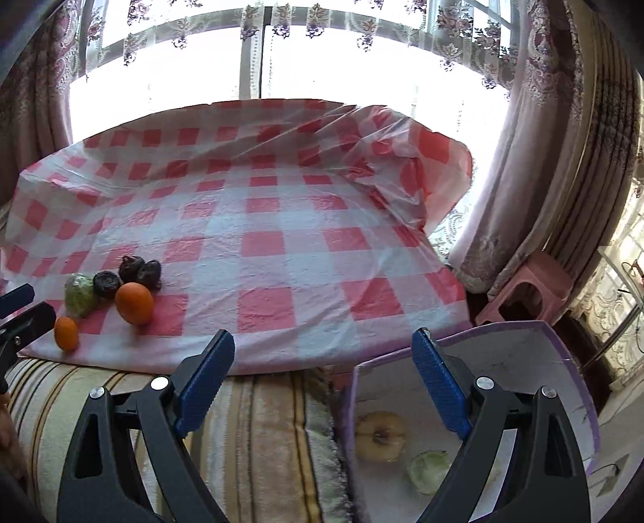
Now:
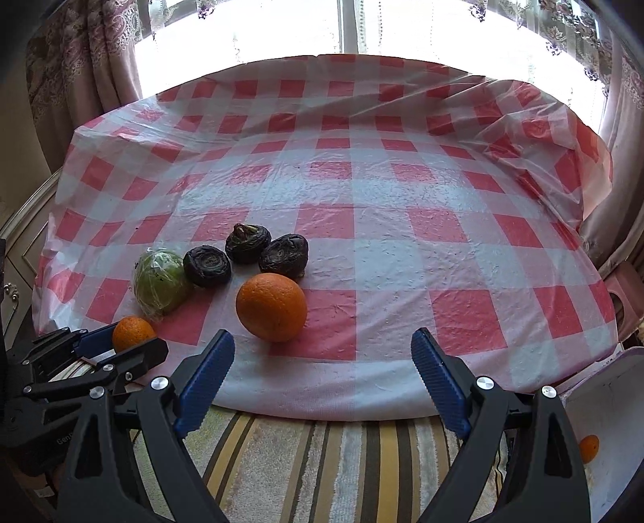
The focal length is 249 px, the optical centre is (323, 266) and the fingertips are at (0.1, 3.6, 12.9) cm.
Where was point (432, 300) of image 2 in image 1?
[239, 297]
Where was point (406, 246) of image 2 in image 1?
[231, 262]
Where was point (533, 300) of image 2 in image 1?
[337, 292]
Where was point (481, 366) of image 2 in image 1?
[269, 340]
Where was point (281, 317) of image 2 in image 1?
[132, 308]
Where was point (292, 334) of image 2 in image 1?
[145, 320]
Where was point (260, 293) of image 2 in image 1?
[124, 293]
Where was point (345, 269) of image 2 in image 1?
[186, 281]
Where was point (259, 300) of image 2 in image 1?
[121, 298]
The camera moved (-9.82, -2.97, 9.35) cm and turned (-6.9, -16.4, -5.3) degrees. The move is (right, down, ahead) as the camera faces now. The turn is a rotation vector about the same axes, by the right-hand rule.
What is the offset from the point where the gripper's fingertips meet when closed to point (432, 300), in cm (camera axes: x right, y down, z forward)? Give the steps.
Same point in image 1: (239, 297)
Lens distortion: too large to triangulate
Depth ≈ 17.3 cm
Right of the camera ≈ 8.2 cm
Down from the camera ≈ 2.5 cm
Offset = (right, down, depth) − fingertips = (8.2, 2.5, 17.3) − (0.1, 3.6, 12.9) = (8.1, -1.1, 4.4) cm
Would the fingertips close on that exact spot? no
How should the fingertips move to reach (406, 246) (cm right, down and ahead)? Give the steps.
Same point in image 1: (231, 262)
Lens distortion: too large to triangulate
Depth ≈ 21.2 cm
Right of the camera ≈ 7.4 cm
Down from the camera ≈ -1.8 cm
Offset = (right, down, depth) − fingertips = (7.4, -1.8, 21.2) − (0.1, 3.6, 12.9) = (7.3, -5.4, 8.3) cm
Would the fingertips close on that exact spot? no
